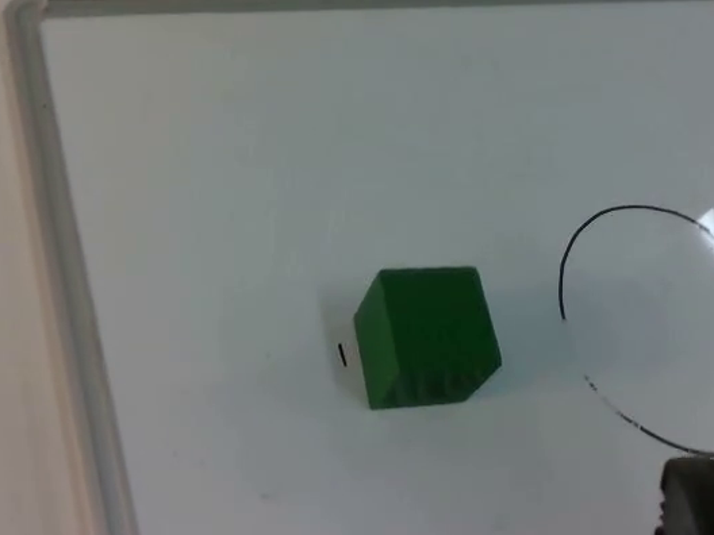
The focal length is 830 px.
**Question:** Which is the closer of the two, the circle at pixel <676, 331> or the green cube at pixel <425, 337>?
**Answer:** green cube

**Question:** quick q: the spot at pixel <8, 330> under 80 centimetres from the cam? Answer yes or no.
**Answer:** yes

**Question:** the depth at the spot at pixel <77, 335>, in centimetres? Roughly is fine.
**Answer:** 38

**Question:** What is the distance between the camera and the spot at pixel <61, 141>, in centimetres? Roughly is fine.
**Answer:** 42

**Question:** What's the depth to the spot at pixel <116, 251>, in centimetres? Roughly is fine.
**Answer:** 40

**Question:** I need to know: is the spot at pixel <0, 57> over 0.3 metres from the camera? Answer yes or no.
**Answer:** yes

